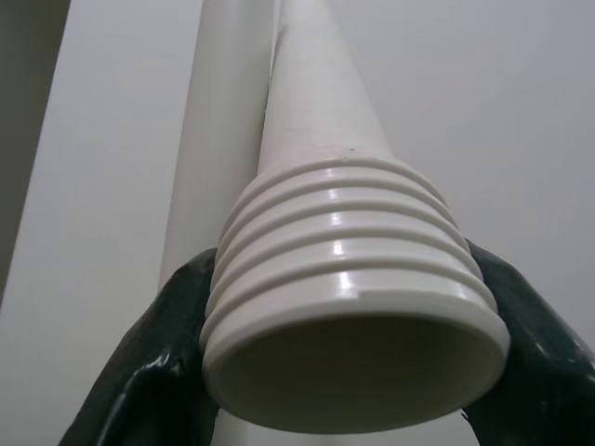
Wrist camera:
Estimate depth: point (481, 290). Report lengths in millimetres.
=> 59 mm.
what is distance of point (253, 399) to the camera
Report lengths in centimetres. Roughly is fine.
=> 7 cm.
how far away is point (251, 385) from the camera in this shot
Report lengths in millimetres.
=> 68 mm.
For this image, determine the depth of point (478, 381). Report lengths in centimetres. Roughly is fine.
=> 6 cm.
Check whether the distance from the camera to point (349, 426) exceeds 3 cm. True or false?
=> True.
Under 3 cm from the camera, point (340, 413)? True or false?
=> False.
